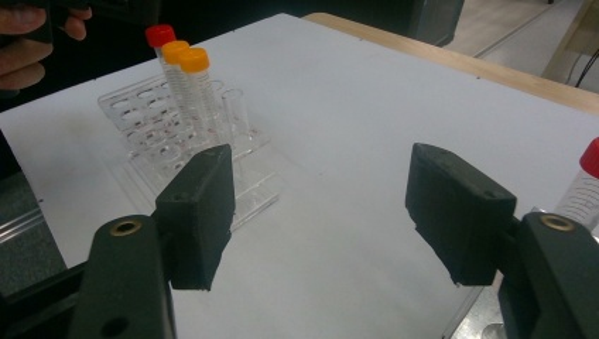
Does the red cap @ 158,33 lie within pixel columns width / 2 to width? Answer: no
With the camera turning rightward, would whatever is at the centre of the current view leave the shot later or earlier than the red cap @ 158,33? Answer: later
